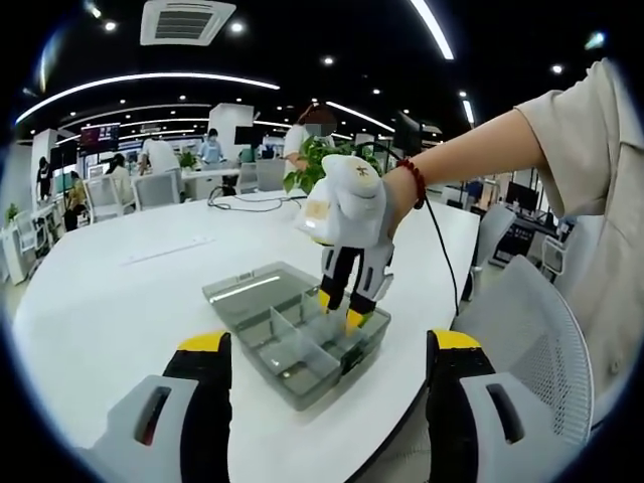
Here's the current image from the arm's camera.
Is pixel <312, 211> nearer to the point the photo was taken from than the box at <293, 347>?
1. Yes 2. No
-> 1. Yes
